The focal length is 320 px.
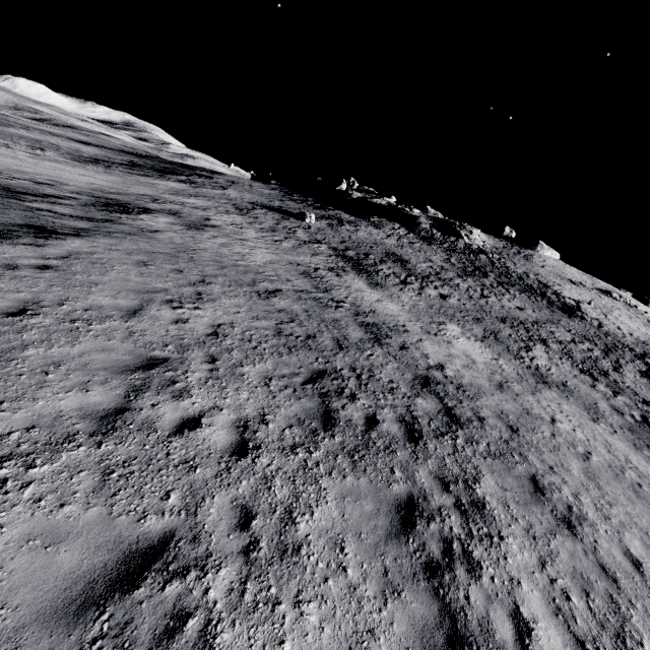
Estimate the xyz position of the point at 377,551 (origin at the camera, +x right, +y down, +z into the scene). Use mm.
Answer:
(781, 3389, 4852)

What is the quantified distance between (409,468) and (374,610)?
2.93 meters

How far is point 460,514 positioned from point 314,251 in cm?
2194

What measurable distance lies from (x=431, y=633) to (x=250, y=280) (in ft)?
41.2

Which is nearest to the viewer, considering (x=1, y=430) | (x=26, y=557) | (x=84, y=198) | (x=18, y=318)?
(x=26, y=557)

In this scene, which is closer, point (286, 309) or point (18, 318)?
point (18, 318)

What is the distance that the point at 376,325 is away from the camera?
1448cm

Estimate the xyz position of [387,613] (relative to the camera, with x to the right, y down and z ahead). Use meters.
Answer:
(0.80, 3.68, 4.14)

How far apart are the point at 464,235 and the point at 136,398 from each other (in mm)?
52805

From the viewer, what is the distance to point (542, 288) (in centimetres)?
3725

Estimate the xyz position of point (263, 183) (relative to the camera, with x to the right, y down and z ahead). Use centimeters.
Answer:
(-1253, -2888, 6625)

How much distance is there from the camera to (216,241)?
18828 millimetres

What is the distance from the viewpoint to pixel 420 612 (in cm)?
427

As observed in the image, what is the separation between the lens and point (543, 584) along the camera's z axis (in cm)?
533

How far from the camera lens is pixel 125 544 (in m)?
3.76

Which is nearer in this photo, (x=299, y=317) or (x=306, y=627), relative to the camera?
(x=306, y=627)

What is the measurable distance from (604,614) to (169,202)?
1159 inches

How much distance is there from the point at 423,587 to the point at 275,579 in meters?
2.15

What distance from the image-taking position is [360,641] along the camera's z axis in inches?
148

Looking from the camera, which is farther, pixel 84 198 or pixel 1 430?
pixel 84 198

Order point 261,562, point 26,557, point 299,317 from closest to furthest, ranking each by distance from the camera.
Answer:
point 26,557 < point 261,562 < point 299,317

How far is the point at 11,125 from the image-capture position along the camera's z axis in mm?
37750

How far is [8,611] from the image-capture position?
2953 mm
